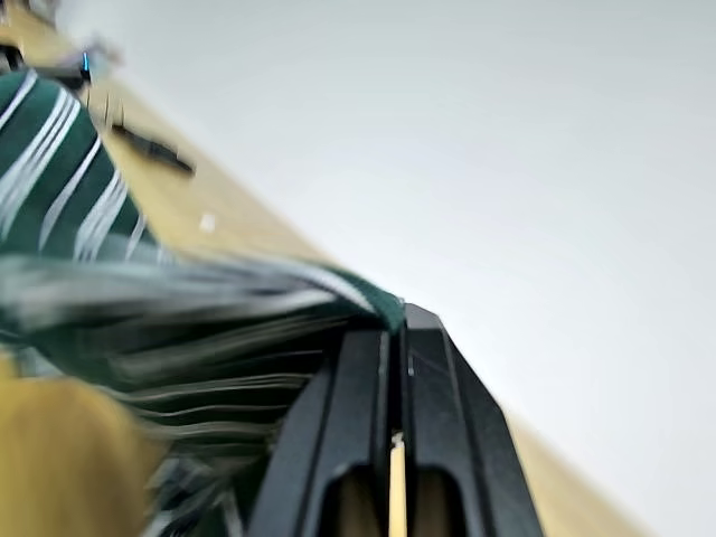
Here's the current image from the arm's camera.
1. Which has more distance from the camera: pixel column 368, row 333 or pixel column 443, row 170?
pixel column 443, row 170
2. Pixel column 97, row 184 further away than pixel column 349, row 204?
no
3. Is the gap between the camera and pixel column 414, row 399 smaller than 11 cm?
yes
4. From where this photo was taken, how far away is pixel column 288, row 429?
6.1 cm
5. Distance of pixel column 97, row 184 relative to pixel column 349, row 204?
62.9 cm
6. What is the distance between the camera and pixel column 450, row 165?
64.9 cm
7. distance from pixel column 368, row 333 to pixel column 414, row 399?
1.9 cm
